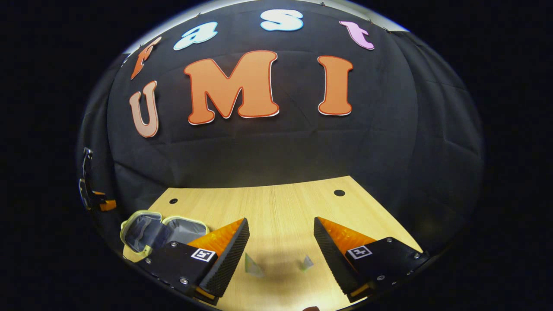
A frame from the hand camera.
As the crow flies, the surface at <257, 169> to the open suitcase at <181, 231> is 45 cm.
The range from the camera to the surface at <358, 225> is 38 cm.
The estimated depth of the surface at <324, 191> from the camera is 61 cm.
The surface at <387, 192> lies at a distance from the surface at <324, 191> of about 47 cm.
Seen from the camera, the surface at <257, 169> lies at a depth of 63 cm.
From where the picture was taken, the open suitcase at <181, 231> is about 36 cm away.
